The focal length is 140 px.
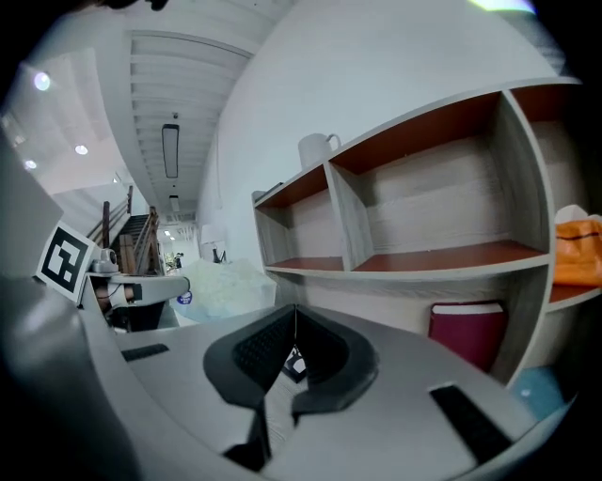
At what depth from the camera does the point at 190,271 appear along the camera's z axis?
172mm

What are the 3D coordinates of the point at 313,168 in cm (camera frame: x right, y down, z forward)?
(2.6, -13.6, 26.3)

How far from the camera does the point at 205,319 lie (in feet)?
0.479

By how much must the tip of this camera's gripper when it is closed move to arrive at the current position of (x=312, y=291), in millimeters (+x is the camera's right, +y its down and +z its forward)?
(51, 144, 391)

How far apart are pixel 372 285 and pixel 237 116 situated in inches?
53.81

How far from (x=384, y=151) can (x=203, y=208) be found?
2.800 metres

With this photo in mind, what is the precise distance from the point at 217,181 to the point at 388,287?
167.0cm

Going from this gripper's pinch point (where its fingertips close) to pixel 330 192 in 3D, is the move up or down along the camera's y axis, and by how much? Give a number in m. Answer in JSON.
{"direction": "up", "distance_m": 0.134}

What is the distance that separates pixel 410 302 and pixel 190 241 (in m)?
5.269

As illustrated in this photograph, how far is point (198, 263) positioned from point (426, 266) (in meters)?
0.327

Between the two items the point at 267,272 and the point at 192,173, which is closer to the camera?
the point at 267,272

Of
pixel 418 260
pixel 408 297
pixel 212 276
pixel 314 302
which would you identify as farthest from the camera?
pixel 314 302

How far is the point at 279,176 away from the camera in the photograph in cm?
54.8

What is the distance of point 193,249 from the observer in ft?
12.864

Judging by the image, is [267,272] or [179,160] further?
[179,160]

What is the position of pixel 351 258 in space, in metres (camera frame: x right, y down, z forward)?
(0.090, 0.038, 0.242)

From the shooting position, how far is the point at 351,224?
0.258 meters

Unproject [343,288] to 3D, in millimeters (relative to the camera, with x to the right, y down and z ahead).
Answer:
(129, 153, 400)

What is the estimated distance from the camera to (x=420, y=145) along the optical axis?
0.623 feet

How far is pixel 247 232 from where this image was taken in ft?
2.768

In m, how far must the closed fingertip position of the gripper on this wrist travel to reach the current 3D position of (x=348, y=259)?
0.159

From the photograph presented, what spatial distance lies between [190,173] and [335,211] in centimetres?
324.8

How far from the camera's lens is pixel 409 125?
141 millimetres

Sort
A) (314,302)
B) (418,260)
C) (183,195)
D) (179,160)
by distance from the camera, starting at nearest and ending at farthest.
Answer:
(418,260), (314,302), (179,160), (183,195)

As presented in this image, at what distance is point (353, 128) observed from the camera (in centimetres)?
30.5

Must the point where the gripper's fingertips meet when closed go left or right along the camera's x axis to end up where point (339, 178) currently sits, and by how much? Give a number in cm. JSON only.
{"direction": "right", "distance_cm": 8.0}
